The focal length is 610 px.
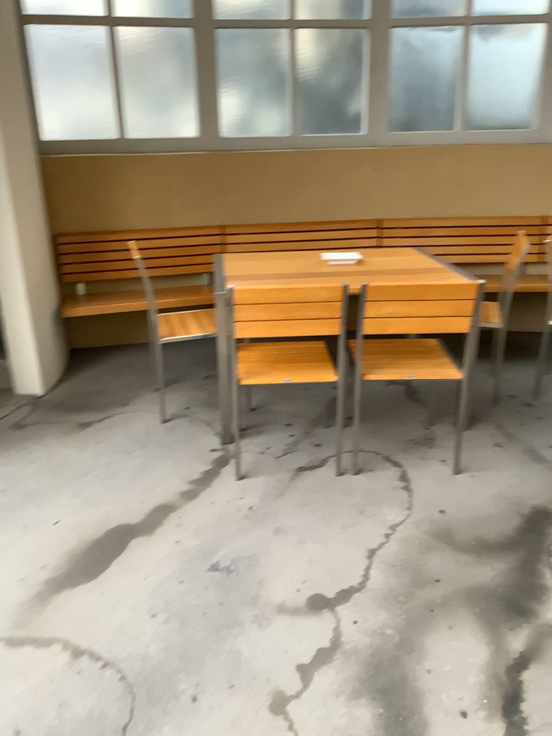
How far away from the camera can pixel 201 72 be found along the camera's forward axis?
12.9 feet

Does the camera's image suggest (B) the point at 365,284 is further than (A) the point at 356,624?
Yes

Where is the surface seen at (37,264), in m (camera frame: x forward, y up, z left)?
(3.44, 0.54, 1.34)

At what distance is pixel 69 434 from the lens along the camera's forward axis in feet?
9.88

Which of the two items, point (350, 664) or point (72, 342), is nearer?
point (350, 664)

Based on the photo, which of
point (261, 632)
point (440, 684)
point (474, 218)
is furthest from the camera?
point (474, 218)

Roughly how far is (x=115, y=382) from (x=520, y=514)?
234 cm

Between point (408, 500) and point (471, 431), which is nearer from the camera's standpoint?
point (408, 500)

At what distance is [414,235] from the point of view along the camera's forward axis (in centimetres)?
415

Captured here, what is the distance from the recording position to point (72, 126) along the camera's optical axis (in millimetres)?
3871

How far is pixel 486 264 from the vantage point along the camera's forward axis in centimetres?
381

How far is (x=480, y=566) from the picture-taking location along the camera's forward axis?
2051mm

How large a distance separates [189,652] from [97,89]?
3.40m

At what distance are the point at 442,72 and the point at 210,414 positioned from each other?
2812 millimetres

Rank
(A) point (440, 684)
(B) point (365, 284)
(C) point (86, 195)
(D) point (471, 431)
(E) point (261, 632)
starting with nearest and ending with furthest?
(A) point (440, 684) < (E) point (261, 632) < (B) point (365, 284) < (D) point (471, 431) < (C) point (86, 195)

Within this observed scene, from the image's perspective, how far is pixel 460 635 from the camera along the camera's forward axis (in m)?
1.77

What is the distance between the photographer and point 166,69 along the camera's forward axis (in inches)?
153

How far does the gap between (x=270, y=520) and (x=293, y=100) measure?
2.96 meters

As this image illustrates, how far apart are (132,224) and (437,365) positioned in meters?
2.31

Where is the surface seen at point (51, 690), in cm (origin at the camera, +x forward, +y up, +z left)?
(162, -88, 59)

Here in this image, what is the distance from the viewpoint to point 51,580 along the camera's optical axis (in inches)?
78.9

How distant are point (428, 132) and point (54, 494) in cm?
334

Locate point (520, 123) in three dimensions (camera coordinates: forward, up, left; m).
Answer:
(4.17, 1.62, -1.68)
